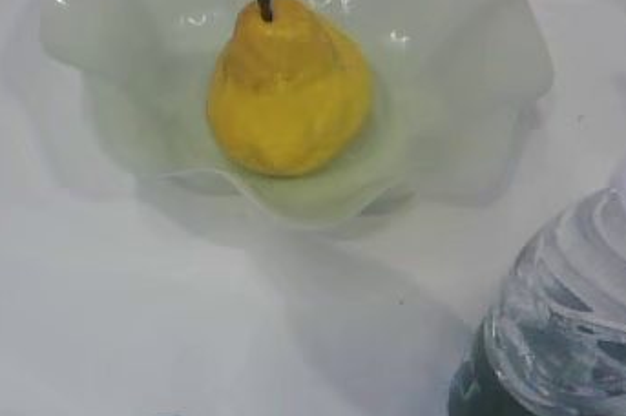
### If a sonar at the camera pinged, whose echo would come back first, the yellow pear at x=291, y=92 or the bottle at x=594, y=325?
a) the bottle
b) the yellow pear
a

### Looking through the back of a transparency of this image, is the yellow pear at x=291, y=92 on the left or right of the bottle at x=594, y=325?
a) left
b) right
b

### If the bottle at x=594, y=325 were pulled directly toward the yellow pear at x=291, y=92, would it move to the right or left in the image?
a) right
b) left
b

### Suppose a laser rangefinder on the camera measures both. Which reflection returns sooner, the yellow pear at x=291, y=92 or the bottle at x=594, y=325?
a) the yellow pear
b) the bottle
b

